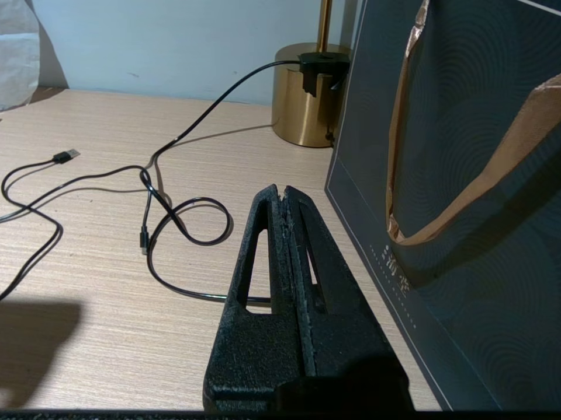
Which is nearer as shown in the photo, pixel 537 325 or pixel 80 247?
pixel 537 325

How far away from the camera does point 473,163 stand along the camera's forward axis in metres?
0.242

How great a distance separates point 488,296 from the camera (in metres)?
0.245

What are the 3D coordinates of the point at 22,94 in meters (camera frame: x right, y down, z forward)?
(-0.416, -0.187, 0.574)

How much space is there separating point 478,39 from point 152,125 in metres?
0.467

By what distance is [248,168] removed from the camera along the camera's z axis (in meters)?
0.513

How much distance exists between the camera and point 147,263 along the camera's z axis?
369 mm

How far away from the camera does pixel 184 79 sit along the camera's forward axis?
63.3cm

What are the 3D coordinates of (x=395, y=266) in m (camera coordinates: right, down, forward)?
(0.106, 0.052, 0.359)

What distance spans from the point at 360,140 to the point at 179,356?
262mm

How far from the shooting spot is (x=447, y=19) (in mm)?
243

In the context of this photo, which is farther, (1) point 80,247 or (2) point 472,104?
(1) point 80,247

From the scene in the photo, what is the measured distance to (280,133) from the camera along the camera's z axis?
1.902 ft

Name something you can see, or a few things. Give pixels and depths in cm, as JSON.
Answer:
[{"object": "dark bag", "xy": [487, 233], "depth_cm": 23.8}]

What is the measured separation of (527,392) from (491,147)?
141 mm

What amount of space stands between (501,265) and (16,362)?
14.00 inches

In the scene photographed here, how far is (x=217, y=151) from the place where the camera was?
1.756ft

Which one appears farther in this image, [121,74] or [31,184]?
[121,74]
